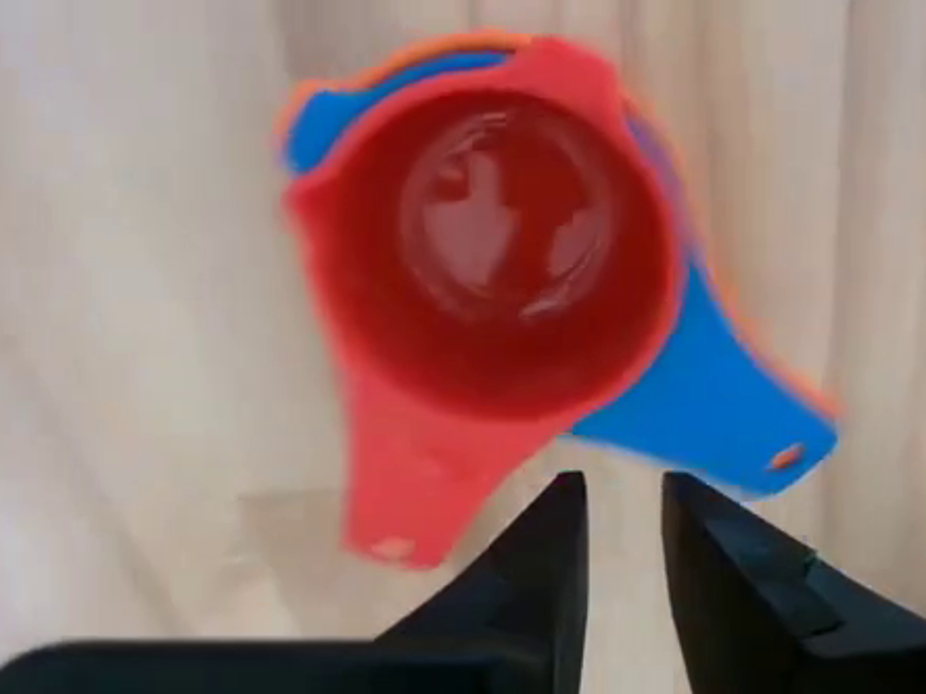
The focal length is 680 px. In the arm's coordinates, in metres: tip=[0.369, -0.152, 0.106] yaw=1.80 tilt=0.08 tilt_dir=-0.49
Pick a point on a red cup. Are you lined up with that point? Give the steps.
Red cup: pixel (500, 233)
Going straight down, the gripper lands at: (626, 397)
Offset right in the image ≈ -0.032 m
Offset up in the image ≈ 0.025 m
Image right, in the arm's axes = (cos(yaw), sin(yaw)) = (cos(1.80), sin(1.80)) = (-0.227, 0.974)
Image up, in the arm's axes = (-sin(yaw), cos(yaw)) = (-0.974, -0.227)
Move = offset right × image right + offset up × image up = -0.032 × (-0.227, 0.974) + 0.025 × (-0.974, -0.227) = (-0.017, -0.037) m
Target = tip + move = (0.369, -0.152) + (-0.017, -0.037) = (0.352, -0.189) m
Length of the move = √((-0.017)² + (-0.037)²) = 0.041 m
Lined up (within 0.02 m)? 0.041 ≥ 0.02, so no
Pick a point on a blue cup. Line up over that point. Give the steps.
Blue cup: pixel (709, 408)
Going straight down, the gripper lands at: (626, 397)
Offset right in the image ≈ 0.021 m
Offset up in the image ≈ -0.011 m
Image right, in the arm's axes = (cos(yaw), sin(yaw)) = (cos(1.80), sin(1.80)) = (-0.227, 0.974)
Image up, in the arm's axes = (-sin(yaw), cos(yaw)) = (-0.974, -0.227)
Move = offset right × image right + offset up × image up = 0.021 × (-0.227, 0.974) + (-0.011) × (-0.974, -0.227) = (0.006, 0.023) m
Target = tip + move = (0.369, -0.152) + (0.006, 0.023) = (0.375, -0.129) m
Length of the move = √(0.006² + 0.023²) = 0.024 m
Lined up before moving (within 0.02 m)? 0.024 ≥ 0.02, so no
